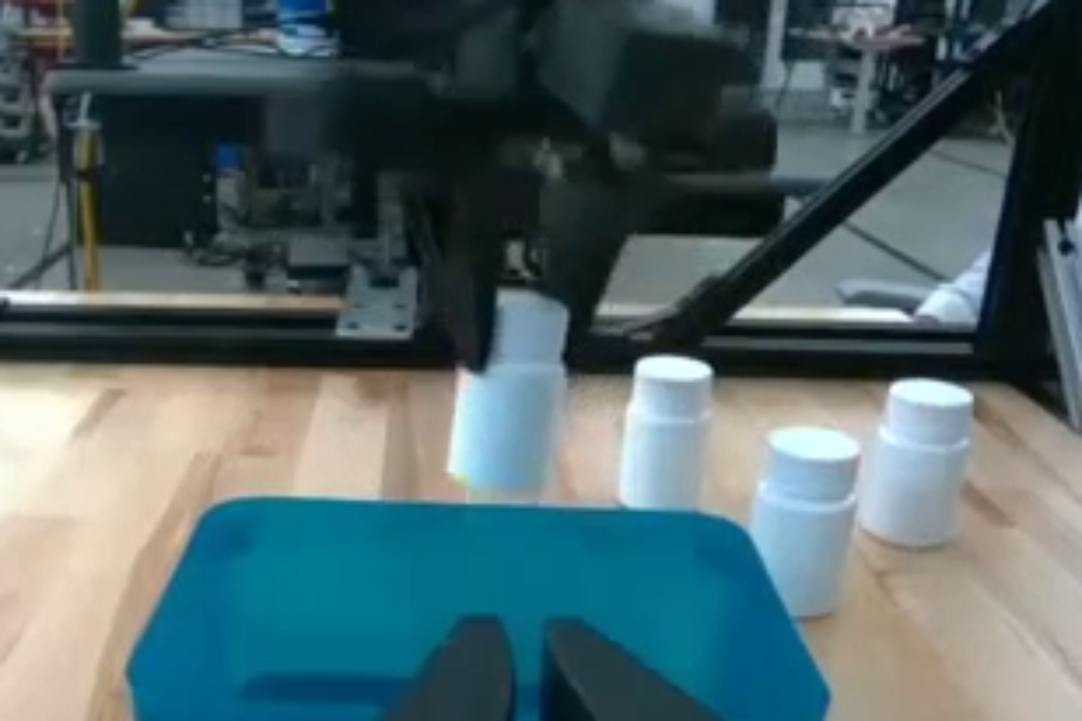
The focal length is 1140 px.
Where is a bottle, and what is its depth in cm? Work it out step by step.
Location: (807, 495)
Endpoints: (751, 512), (847, 530)
Apparent span = sqrt((847 - 751)**2 + (530 - 512)**2) = 98 px
Real span ~ 4.0 cm
Depth = focal length * real span / apparent span = 1140 * 4.0 / 98 = 46.5 cm
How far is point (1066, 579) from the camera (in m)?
0.53
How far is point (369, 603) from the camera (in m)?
0.41
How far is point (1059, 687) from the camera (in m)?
0.44
